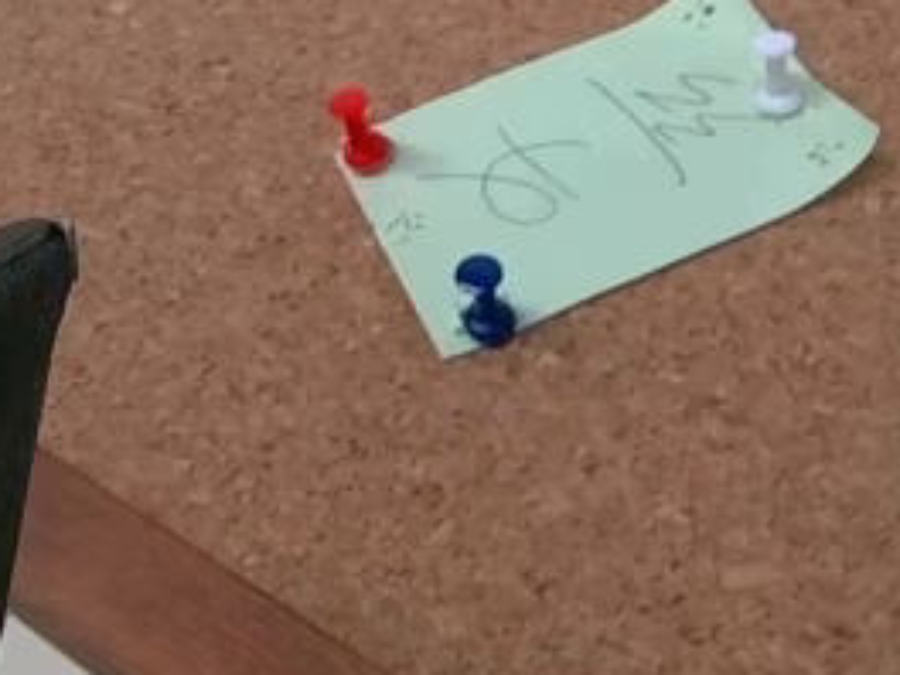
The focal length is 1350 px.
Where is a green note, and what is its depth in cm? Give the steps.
Pixel: (605, 155)
Opposite edges: (389, 262), (802, 67)
Span in the image = √((802 − 389)² + (262 − 67)²) = 457 px
Physical span ≈ 7.2 cm
Depth = focal length × physical span ÷ span in the image = 1350 × 7.2 ÷ 457 = 21.3 cm
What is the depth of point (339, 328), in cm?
19.8
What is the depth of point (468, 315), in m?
0.190
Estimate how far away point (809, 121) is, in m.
0.211
